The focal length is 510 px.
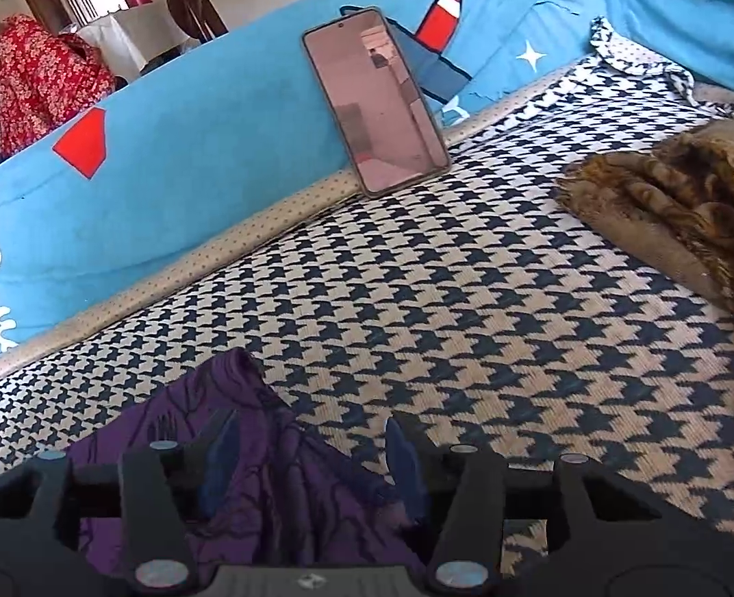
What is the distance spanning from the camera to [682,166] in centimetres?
26.4

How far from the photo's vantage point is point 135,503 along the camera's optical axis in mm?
67

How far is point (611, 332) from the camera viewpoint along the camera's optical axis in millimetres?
229

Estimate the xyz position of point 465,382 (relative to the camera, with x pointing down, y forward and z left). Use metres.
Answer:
(0.040, 0.243, -0.048)

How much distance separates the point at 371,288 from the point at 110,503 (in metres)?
0.254

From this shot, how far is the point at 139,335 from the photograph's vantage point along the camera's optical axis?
1.241 feet

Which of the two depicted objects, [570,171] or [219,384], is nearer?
[219,384]

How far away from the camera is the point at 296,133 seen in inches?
16.85

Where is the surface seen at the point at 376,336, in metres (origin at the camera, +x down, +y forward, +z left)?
(0.022, 0.289, -0.006)

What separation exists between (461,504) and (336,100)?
1.283ft

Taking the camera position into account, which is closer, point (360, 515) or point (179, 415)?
point (360, 515)

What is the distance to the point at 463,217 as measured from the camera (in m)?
0.343

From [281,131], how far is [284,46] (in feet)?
0.259

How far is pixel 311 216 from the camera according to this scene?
421mm

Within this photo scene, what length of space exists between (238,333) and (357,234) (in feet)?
0.371

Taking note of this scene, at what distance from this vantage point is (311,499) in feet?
0.623

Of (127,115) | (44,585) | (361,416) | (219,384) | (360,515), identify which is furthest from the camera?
(127,115)

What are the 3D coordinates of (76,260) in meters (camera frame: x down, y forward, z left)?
(-0.037, 0.425, 0.272)

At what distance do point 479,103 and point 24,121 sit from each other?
1.356 m

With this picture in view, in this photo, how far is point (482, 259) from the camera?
30.4cm

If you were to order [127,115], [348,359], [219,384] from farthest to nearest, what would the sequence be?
[127,115]
[348,359]
[219,384]

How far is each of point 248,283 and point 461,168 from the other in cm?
19.2

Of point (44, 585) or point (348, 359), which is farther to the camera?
point (348, 359)
